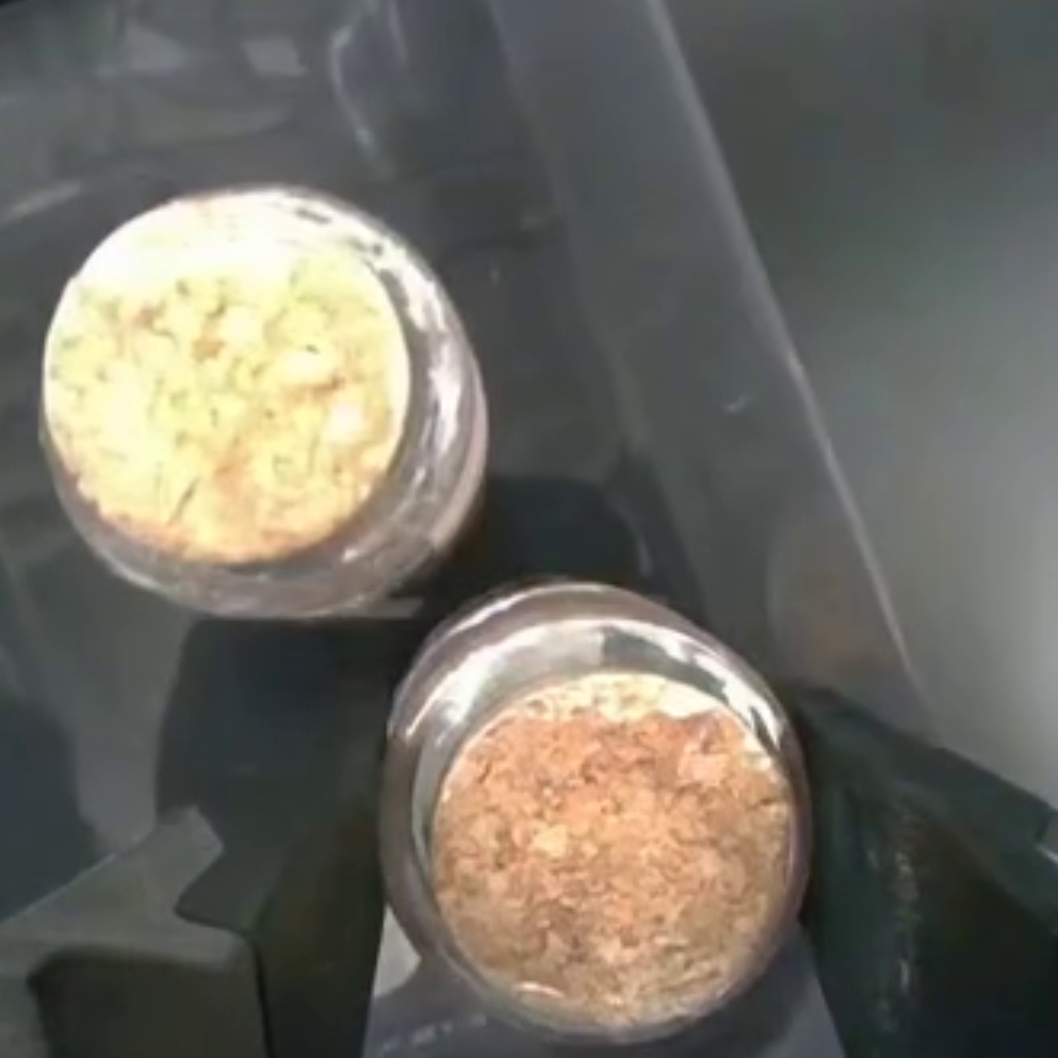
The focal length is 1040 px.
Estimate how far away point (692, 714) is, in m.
0.081
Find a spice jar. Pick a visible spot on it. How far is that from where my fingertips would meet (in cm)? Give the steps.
Where the fingertips would meet: pixel (591, 721), depth ≈ 11.0 cm
Spice jar: pixel (596, 813), depth ≈ 8.1 cm
Forward = object depth − fingertip depth = 8.1 − 11.0 = -2.9 cm
Right of the fingertips ≈ -0.2 cm
Down from the fingertips ≈ 0.2 cm
Straight-line distance = √(forward² + right² + down²) = √((-2.9)² + (-0.2)² + 0.2²) = 2.9 cm
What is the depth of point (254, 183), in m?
0.148
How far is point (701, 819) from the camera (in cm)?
8.1
